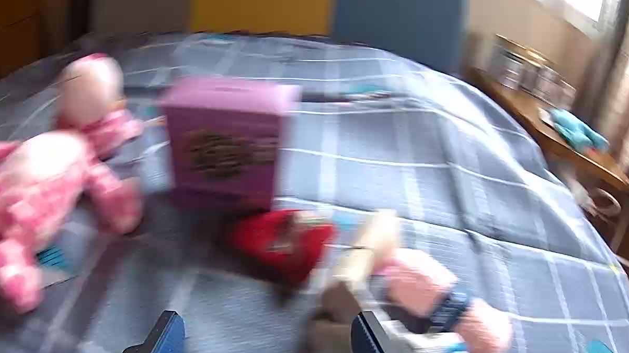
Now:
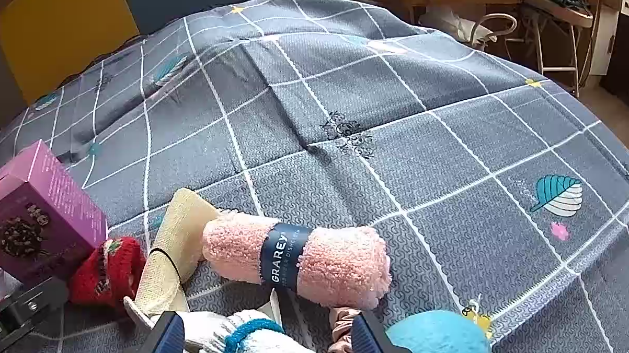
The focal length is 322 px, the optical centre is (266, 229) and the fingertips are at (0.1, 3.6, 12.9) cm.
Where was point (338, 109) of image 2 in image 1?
[492, 214]
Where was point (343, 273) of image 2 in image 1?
[487, 338]
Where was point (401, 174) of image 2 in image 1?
[519, 288]
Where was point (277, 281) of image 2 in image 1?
[435, 321]
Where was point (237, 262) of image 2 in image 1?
[418, 293]
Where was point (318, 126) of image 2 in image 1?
[476, 218]
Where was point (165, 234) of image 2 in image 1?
[375, 240]
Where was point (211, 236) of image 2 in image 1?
[406, 263]
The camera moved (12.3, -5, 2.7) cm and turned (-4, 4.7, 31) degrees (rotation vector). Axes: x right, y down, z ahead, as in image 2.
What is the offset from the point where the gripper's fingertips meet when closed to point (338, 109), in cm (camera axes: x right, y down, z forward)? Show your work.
Same point in image 1: (492, 214)
Lens distortion: too large to triangulate
Estimated depth ≈ 31.4 cm
Right of the camera ≈ 7.5 cm
Down from the camera ≈ -12.5 cm
Offset = (right, down, depth) - fingertips = (7.5, -12.5, 31.4) - (0.1, 3.6, 12.9) = (7.4, -16.1, 18.5) cm
Between the fingers? no
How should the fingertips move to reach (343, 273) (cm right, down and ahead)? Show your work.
Same point in image 1: (487, 338)
Lens distortion: too large to triangulate
Estimated depth ≈ 18.0 cm
Right of the camera ≈ 4.4 cm
Down from the camera ≈ 2.6 cm
Offset = (right, down, depth) - fingertips = (4.4, 2.6, 18.0) - (0.1, 3.6, 12.9) = (4.3, -1.0, 5.1) cm
Between the fingers? no
